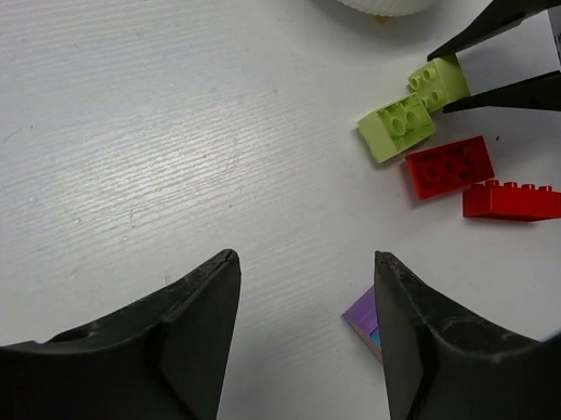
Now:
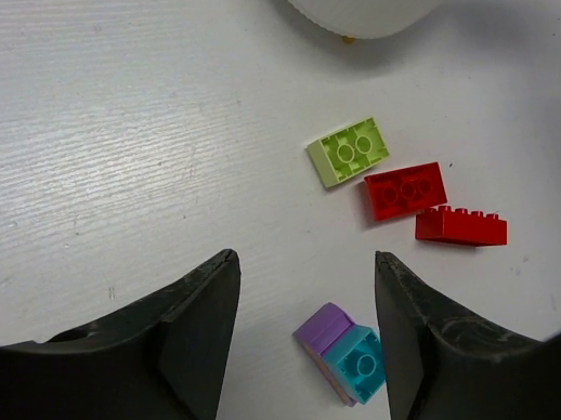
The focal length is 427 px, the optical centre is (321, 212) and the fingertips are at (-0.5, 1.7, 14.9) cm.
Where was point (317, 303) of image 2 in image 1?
[364, 285]
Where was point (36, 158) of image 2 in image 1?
[93, 159]
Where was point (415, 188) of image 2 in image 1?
[459, 165]
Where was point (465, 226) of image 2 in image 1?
[515, 201]
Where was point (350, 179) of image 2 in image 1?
[396, 157]
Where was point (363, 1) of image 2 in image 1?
out of view
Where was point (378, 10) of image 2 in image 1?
out of view
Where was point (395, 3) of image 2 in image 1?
out of view
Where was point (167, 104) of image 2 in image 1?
[208, 99]
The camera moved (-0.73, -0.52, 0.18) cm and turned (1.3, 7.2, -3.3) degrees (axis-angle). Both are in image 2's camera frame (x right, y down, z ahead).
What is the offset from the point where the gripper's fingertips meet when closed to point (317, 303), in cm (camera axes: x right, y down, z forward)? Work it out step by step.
Match in image 1: (364, 285)
Lens distortion: small, but the parallax is too slight for a reliable depth
Depth ≈ 28.6 cm
Right of the camera = (x - centre x) × depth / focal length = (317 - 321) × 28.6 / 427 = -0.3 cm
Down from the camera = (y - centre y) × depth / focal length = (303 - 212) × 28.6 / 427 = 6.1 cm
Offset = (right, down, depth) - fingertips = (-0.3, 6.1, 28.6) - (-0.5, 1.7, 14.9) = (0.2, 4.4, 13.7) cm
Would the fingertips close on that exact spot? no
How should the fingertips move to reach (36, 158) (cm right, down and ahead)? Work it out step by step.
Match in image 1: (93, 159)
Lens distortion: small, but the parallax is too slight for a reliable depth
Depth ≈ 22.5 cm
Right of the camera ≈ -15.2 cm
Down from the camera ≈ -2.9 cm
Offset = (right, down, depth) - fingertips = (-15.2, -2.9, 22.5) - (-0.5, 1.7, 14.9) = (-14.7, -4.6, 7.6) cm
Would the fingertips close on that exact spot? no
